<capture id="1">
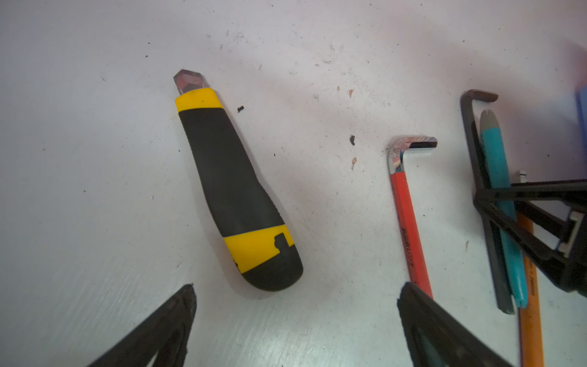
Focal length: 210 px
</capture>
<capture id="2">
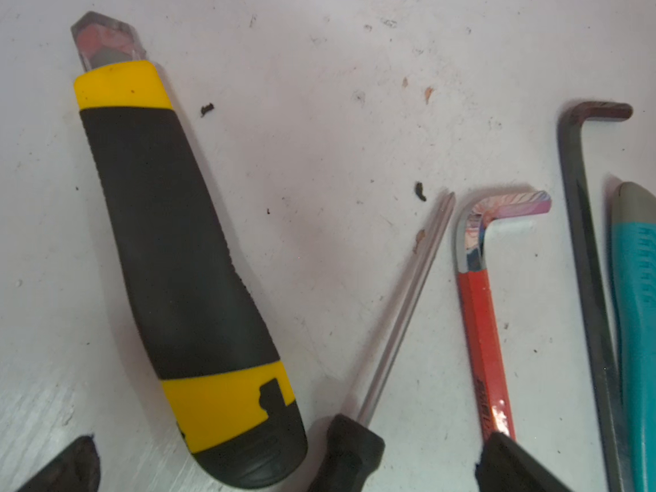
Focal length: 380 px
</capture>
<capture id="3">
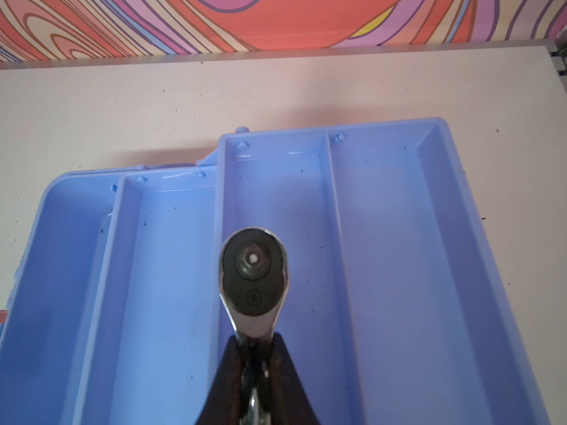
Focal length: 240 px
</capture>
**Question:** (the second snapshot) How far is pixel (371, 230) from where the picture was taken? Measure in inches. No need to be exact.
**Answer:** 6 inches.

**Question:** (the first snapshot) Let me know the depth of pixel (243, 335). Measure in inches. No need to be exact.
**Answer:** 5 inches.

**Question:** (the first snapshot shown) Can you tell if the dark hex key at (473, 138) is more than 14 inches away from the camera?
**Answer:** Nope.

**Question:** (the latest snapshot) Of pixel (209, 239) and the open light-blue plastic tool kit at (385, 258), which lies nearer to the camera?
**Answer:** The open light-blue plastic tool kit at (385, 258).

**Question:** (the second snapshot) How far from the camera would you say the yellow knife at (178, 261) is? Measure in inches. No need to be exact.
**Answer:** 5 inches.

